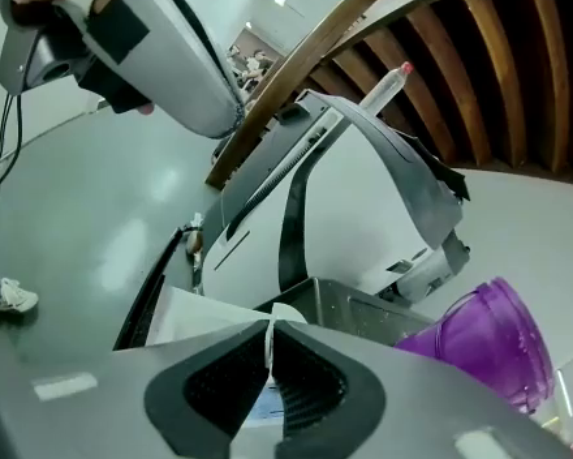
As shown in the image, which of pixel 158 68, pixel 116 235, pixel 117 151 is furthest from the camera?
pixel 117 151

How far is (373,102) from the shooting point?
1.722 feet

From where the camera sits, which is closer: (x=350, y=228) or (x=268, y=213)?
(x=350, y=228)

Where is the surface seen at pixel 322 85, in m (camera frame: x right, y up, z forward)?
(0.277, 1.065, 1.252)

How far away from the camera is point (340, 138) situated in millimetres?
436

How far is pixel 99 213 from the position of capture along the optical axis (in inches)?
32.86

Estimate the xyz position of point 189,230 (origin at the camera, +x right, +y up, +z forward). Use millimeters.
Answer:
(-533, -5, 1007)

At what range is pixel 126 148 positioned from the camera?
1240mm

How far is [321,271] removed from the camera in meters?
0.45

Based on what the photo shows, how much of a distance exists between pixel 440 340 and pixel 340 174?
0.36 metres

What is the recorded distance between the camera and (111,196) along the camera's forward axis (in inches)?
36.99

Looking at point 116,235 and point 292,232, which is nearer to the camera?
point 292,232

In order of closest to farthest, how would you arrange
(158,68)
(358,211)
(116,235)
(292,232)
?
1. (158,68)
2. (358,211)
3. (292,232)
4. (116,235)

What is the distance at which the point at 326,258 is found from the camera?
44.4 cm

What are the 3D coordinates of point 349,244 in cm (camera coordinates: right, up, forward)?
(13.8, -3.3, 42.0)

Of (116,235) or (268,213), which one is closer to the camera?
(268,213)

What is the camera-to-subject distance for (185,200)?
4.315 ft

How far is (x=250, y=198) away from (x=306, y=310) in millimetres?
495

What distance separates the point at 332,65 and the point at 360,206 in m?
1.28

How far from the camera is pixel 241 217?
2.096 feet

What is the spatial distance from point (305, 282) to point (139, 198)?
51.56 inches

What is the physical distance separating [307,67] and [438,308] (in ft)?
5.78

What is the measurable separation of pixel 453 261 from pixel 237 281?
99.9cm
